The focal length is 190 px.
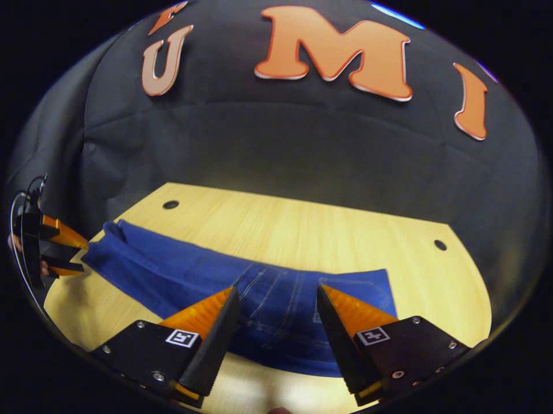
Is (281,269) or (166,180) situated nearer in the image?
(281,269)

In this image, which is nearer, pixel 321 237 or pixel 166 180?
pixel 321 237

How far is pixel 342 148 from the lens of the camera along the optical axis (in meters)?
0.391

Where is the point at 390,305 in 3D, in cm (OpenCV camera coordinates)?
(18.9, 18.2, 21.8)

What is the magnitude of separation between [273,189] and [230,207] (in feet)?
0.453

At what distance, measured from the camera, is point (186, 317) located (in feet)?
0.293

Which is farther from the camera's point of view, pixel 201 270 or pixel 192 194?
pixel 192 194

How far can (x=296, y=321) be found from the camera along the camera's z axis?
0.201 metres

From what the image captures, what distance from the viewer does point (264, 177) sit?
50.7 centimetres

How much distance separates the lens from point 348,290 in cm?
25.6

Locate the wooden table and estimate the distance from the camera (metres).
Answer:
[306,230], 0.417 metres

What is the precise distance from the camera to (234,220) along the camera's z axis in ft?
1.429

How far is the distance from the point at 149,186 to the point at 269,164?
1.699 ft

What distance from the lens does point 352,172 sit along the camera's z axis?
1.417ft

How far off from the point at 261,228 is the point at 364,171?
0.991 ft

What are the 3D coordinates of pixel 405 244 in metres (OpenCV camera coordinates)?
(0.330, 0.106, 0.379)

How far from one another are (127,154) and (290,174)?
0.635 m

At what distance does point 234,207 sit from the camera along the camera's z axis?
0.489 metres
